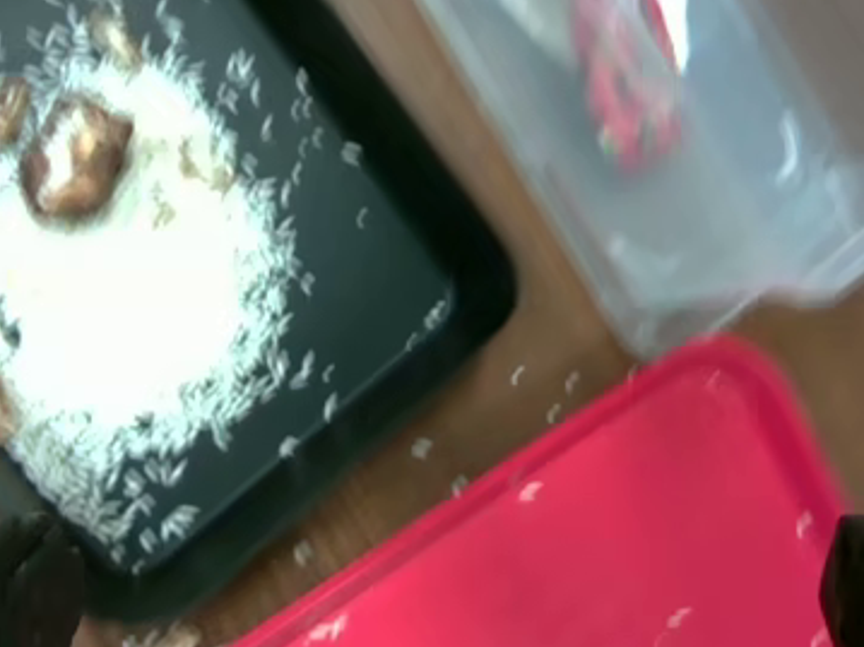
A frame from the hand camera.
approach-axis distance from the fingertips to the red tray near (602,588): 16.8cm.
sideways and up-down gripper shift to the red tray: Right by 6.5cm, down by 18.9cm.
